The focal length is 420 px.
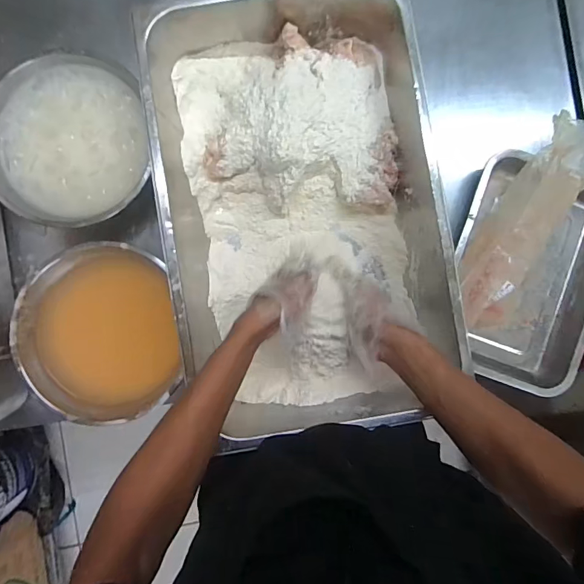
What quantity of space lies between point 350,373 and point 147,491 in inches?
11.49

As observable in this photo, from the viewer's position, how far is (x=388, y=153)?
569 mm

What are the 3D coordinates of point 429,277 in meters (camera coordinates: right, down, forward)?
(0.174, -0.018, 0.529)

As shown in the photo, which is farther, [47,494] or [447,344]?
[47,494]

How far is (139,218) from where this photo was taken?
0.623 meters

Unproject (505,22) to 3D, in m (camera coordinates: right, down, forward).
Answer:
(0.322, -0.407, 0.617)

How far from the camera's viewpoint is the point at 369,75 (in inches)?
22.08

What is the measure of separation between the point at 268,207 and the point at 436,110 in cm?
30.6

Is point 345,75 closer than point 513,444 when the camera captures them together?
No

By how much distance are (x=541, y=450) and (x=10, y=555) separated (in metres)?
1.355

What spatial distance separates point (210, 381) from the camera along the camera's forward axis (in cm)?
42.6

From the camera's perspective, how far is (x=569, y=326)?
603 mm

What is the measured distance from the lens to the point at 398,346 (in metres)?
0.478

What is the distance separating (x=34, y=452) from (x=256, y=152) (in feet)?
3.949

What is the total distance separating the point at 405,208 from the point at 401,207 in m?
0.013

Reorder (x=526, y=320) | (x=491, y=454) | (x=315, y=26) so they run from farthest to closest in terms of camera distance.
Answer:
(x=526, y=320), (x=315, y=26), (x=491, y=454)

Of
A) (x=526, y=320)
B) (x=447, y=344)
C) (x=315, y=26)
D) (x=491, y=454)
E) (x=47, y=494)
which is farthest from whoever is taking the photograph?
(x=47, y=494)

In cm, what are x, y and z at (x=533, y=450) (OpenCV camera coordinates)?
(22.0, 14.4, 38.7)

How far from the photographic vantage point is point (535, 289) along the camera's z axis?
2.035 feet

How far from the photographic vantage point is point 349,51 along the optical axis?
1.796 feet

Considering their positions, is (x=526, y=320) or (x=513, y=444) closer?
(x=513, y=444)

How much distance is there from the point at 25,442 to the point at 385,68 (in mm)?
1338

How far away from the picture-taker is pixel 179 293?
486mm
